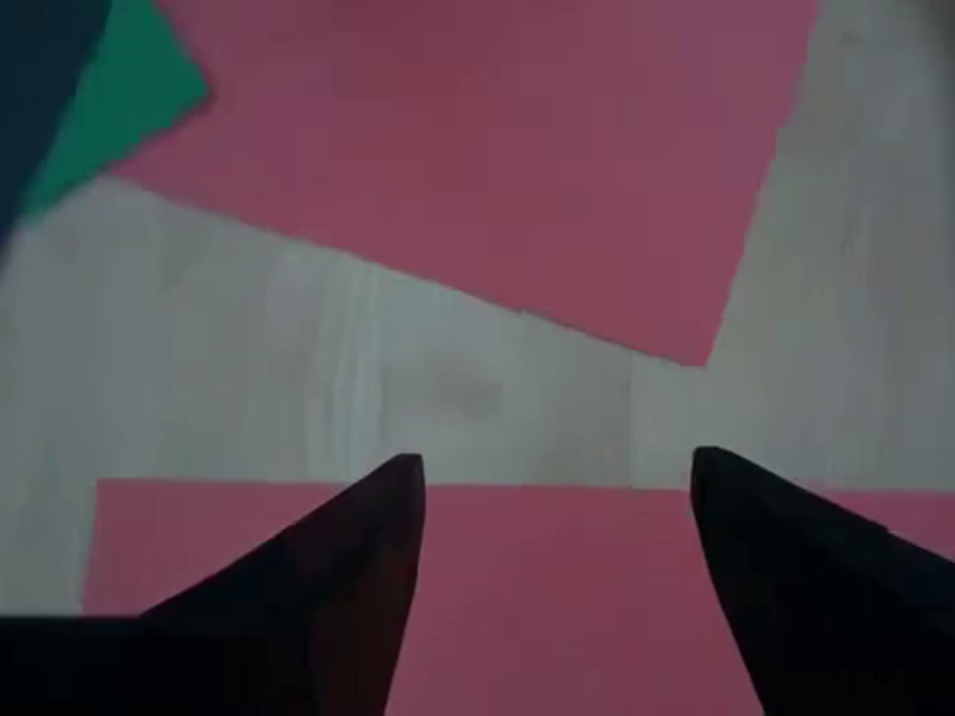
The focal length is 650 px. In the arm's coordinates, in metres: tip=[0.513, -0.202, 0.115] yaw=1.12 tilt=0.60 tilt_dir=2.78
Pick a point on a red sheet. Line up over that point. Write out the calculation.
Red sheet: pixel (518, 146)
Where the gripper would land: (540, 495)
Error right in the image ≈ -0.006 m
Error up in the image ≈ 0.126 m
Image right, in the arm's axes = (cos(yaw), sin(yaw)) = (cos(1.12), sin(1.12)) = (0.436, 0.900)
Image up, in the arm's axes = (-sin(yaw), cos(yaw)) = (-0.900, 0.436)
Move = error right · image right + error up · image up = -0.006 · (0.436, 0.900) + 0.126 · (-0.900, 0.436) = (-0.116, 0.050) m
New position = tip + move = (0.513, -0.202) + (-0.116, 0.050) = (0.397, -0.152) m
Length of the move = √((-0.116)² + 0.050²) = 0.126 m
Lined up already (within 0.02 m)? 0.126 ≥ 0.02, so no
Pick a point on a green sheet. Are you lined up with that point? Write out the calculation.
Green sheet: pixel (142, 88)
Where the gripper would land: (540, 495)
Error right in the image ≈ -0.157 m
Error up in the image ≈ 0.159 m
Image right, in the arm's axes = (cos(yaw), sin(yaw)) = (cos(1.12), sin(1.12)) = (0.436, 0.900)
Image up, in the arm's axes = (-sin(yaw), cos(yaw)) = (-0.900, 0.436)
Move = error right · image right + error up · image up = -0.157 · (0.436, 0.900) + 0.159 · (-0.900, 0.436) = (-0.212, -0.072) m
New position = tip + move = (0.513, -0.202) + (-0.212, -0.072) = (0.301, -0.274) m
Length of the move = √((-0.212)² + (-0.072)²) = 0.224 m
Lined up (within 0.02 m)? 0.224 ≥ 0.02, so no
